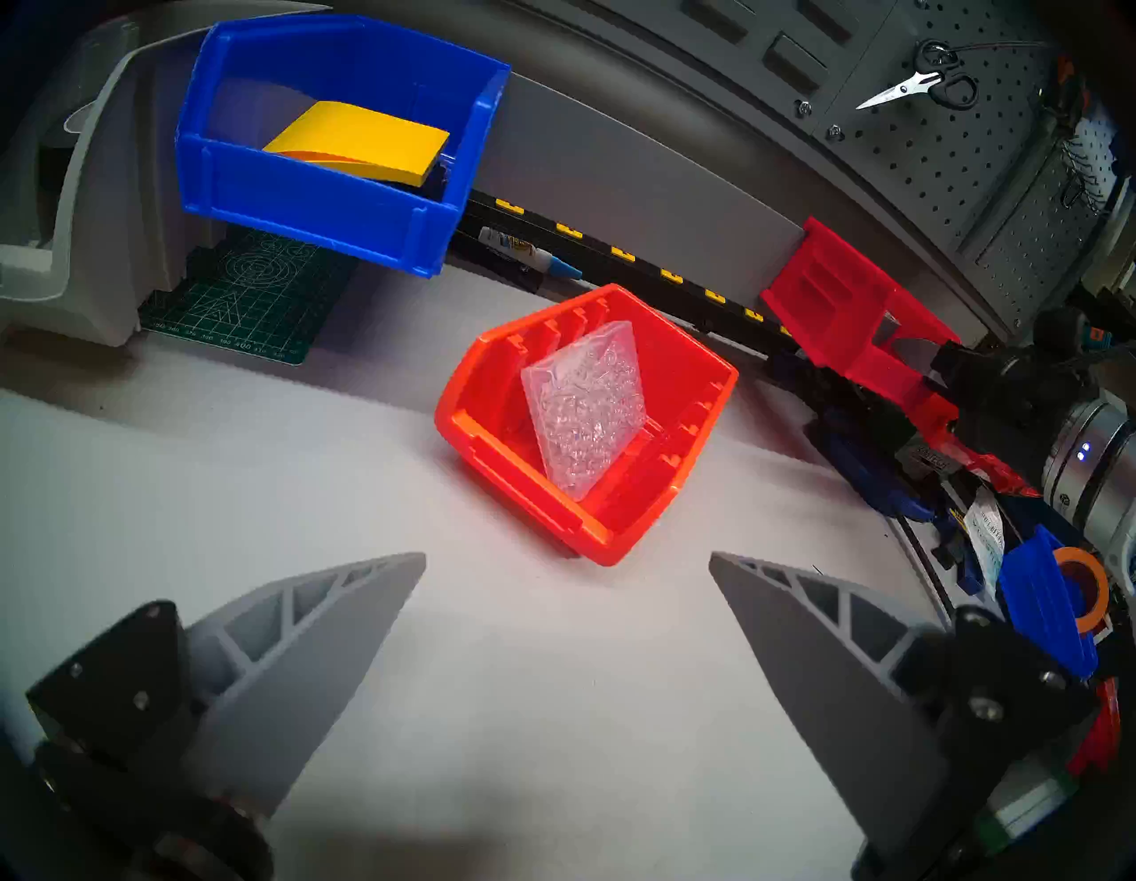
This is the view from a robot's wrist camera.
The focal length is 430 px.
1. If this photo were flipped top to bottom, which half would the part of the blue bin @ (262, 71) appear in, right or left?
left
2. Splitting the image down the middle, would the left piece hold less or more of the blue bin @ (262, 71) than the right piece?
more
